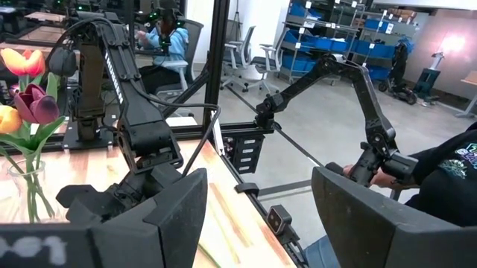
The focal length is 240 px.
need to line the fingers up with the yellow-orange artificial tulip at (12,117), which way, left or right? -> Left.
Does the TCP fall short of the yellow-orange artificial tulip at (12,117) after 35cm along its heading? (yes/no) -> No.
